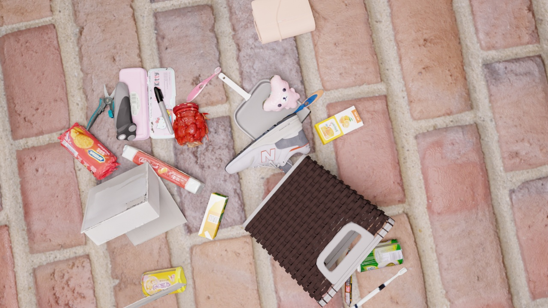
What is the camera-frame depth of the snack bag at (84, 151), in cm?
106.9
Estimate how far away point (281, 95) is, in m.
1.02
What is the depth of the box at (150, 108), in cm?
108.6
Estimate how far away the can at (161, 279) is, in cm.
104.7
